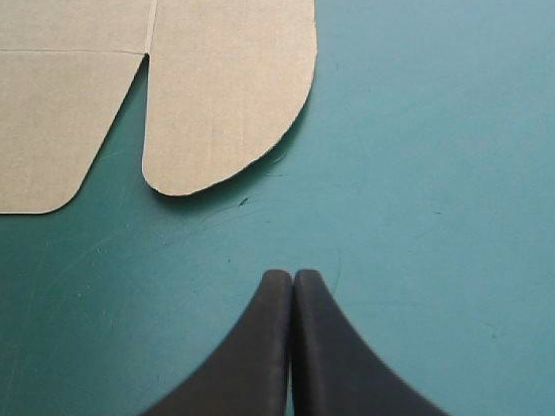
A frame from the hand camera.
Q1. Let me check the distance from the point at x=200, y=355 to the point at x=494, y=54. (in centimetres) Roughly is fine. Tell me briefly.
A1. Looks like 24 cm.

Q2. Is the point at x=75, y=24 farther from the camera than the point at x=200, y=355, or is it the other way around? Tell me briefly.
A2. The point at x=75, y=24 sits farther back.

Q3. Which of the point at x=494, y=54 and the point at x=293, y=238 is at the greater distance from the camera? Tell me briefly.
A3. I think the point at x=494, y=54.

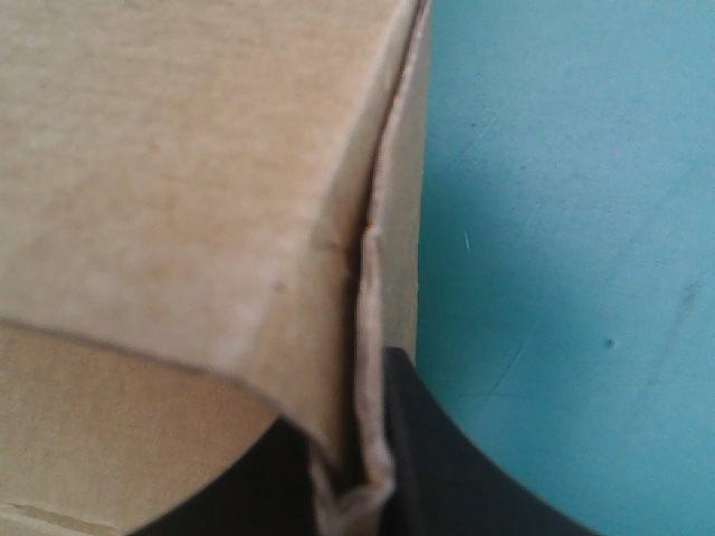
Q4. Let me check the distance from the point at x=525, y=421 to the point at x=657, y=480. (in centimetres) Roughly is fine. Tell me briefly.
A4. Looks like 6 cm.

